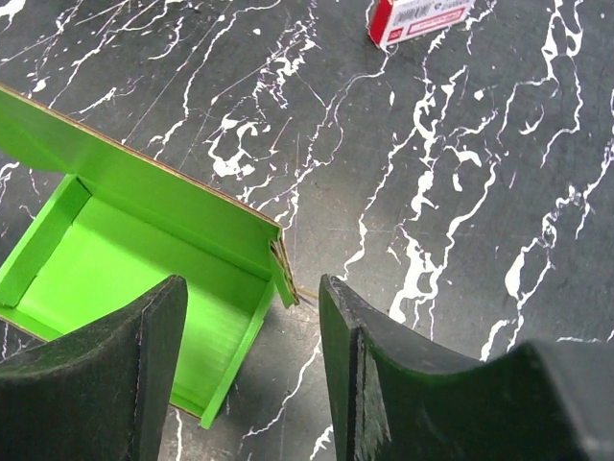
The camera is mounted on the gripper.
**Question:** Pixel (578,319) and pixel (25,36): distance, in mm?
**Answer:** 388 mm.

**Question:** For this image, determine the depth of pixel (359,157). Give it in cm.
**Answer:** 26.4 cm.

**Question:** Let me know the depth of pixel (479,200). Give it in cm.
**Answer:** 26.4 cm.

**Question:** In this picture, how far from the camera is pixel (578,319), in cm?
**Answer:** 24.9 cm.

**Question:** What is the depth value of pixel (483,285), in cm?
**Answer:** 24.9 cm.

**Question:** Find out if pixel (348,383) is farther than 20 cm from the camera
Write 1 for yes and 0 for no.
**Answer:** 0

